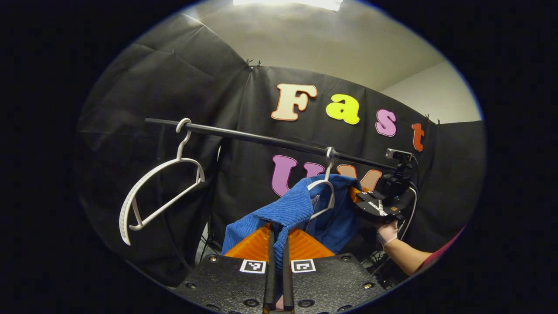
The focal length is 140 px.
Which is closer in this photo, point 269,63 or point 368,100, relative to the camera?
point 368,100

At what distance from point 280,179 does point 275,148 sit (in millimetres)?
233

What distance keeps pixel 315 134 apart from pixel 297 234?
2.693ft

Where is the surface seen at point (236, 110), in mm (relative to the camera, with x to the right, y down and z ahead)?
(-307, -416, 942)

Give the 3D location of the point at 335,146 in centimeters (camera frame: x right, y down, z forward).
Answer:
(36.3, -9.5, 82.9)

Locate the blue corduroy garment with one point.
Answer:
(286, 209)

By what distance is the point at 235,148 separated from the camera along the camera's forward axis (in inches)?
37.07

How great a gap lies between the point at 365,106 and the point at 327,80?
384 millimetres

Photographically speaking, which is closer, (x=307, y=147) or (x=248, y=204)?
(x=307, y=147)

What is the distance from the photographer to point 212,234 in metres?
0.984

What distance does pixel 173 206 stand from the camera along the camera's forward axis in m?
0.544

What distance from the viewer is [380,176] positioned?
0.749 meters

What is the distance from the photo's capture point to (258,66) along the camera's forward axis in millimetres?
1011

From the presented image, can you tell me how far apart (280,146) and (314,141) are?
0.614 meters

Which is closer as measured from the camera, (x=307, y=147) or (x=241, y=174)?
(x=307, y=147)

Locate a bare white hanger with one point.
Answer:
[152,187]

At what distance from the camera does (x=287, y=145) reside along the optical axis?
295 millimetres

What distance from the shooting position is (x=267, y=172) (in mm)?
887

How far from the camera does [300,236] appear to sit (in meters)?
0.110

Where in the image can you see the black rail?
(261, 138)
